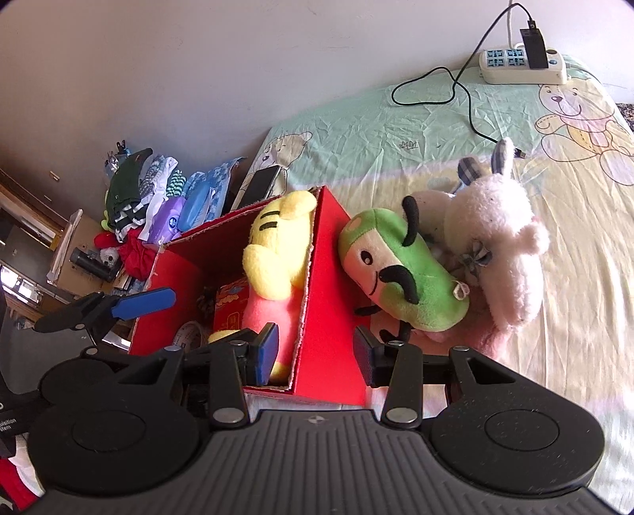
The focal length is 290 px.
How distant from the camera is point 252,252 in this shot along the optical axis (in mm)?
221

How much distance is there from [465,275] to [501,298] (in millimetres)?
49

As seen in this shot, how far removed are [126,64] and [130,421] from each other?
914 mm

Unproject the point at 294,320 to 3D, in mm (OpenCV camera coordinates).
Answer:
(-18, 49, 220)

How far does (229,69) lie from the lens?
1.900 feet

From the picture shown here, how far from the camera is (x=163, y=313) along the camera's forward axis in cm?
39.0

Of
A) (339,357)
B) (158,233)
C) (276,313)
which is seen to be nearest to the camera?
(276,313)

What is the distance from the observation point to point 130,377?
0.065 meters

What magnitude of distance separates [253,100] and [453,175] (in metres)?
0.541

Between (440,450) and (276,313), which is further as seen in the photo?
(276,313)

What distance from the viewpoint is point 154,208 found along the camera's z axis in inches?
27.95

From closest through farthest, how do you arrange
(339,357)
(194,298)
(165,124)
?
(339,357), (194,298), (165,124)

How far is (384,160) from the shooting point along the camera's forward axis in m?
0.438

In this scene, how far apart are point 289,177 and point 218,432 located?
20.74 inches

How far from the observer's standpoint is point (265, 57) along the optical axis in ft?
1.767

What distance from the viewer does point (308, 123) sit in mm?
626

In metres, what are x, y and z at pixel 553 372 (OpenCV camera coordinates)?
(0.213, 0.105, 0.189)

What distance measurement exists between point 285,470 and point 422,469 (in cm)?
2.4

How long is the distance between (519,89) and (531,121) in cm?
9.4

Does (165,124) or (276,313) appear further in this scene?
(165,124)

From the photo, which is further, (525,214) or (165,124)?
(165,124)

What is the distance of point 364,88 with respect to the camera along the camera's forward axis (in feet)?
1.862

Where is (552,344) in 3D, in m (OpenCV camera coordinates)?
(0.217, 0.082, 0.202)
